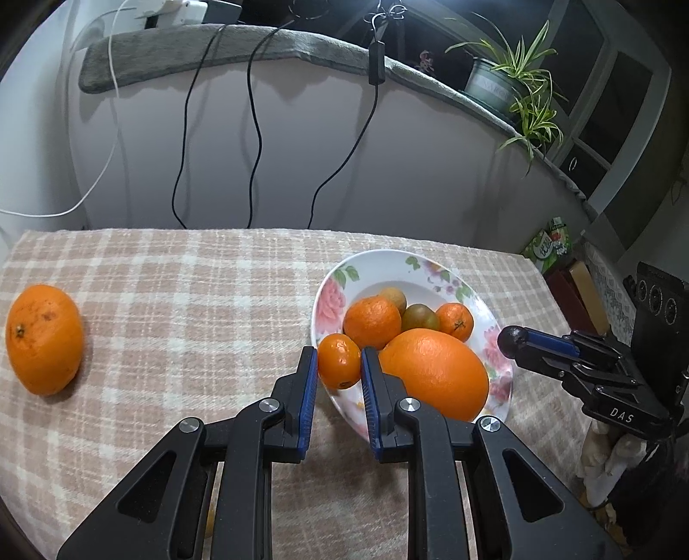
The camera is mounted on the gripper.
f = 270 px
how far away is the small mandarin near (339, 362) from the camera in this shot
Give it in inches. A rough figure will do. about 5 in
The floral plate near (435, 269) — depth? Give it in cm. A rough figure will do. about 24 cm
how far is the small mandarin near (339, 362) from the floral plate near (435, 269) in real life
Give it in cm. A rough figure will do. about 16 cm
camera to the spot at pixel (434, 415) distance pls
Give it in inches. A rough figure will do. about 3 in
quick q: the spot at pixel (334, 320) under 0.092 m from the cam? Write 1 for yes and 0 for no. 0
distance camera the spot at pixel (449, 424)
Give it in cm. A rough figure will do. about 7 cm
